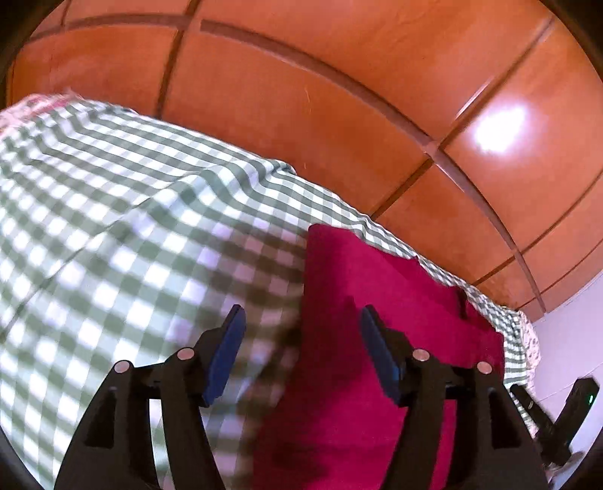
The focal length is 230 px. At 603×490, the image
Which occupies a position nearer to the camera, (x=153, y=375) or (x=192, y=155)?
(x=153, y=375)

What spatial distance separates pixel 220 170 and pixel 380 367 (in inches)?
8.06

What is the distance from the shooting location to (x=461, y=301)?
11.76 inches

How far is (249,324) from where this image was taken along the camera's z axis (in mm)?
152

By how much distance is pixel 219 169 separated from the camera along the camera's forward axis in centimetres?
20.3

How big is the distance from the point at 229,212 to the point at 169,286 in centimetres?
8.8

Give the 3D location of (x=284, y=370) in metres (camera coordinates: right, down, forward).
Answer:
(-0.011, 0.081, 0.148)

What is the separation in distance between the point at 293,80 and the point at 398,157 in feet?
0.596

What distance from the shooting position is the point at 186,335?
0.130 metres

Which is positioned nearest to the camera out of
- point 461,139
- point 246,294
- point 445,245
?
point 246,294

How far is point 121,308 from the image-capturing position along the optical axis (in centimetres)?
11.5

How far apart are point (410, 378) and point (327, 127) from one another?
304 mm

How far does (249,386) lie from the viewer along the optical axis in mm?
130

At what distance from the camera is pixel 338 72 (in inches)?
8.72

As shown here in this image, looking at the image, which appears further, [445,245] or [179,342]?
[445,245]

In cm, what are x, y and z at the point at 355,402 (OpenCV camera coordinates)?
(3.6, 9.7, 12.7)

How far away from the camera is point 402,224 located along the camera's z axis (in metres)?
0.386
